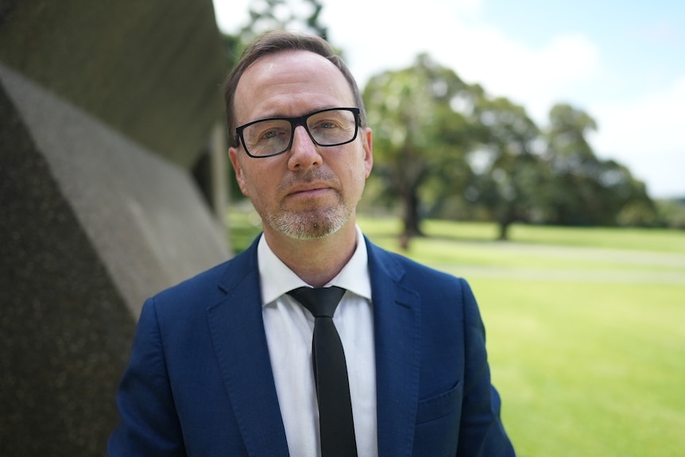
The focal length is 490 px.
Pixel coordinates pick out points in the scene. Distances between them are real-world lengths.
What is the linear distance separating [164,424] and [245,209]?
62.5 m

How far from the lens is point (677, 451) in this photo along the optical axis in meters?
4.94

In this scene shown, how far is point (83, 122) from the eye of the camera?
338 cm

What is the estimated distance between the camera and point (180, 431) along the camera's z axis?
5.61ft

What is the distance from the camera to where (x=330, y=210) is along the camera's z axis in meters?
1.71

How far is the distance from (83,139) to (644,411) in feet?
21.8

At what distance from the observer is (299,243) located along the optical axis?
1.80 meters

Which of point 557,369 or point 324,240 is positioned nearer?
point 324,240

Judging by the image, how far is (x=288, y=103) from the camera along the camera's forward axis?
1695mm

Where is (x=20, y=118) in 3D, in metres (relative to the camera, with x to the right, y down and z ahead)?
(-1.57, -0.54, 2.42)

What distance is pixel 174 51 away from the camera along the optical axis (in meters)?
4.73

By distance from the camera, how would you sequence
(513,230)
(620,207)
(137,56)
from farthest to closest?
(513,230), (620,207), (137,56)

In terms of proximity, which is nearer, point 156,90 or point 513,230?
point 156,90

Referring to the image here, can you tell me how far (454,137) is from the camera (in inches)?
1617

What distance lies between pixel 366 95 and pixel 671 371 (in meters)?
35.4

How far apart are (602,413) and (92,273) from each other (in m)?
5.92

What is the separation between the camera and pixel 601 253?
91.5 ft

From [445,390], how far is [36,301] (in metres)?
2.00

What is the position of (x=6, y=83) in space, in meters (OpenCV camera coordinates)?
(-1.64, -0.71, 2.42)

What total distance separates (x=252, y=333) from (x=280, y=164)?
592 mm

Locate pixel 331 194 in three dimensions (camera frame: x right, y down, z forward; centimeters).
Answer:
(-4, -12, 170)

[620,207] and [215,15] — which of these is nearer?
[215,15]

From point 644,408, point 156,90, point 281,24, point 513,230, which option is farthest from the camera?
point 513,230
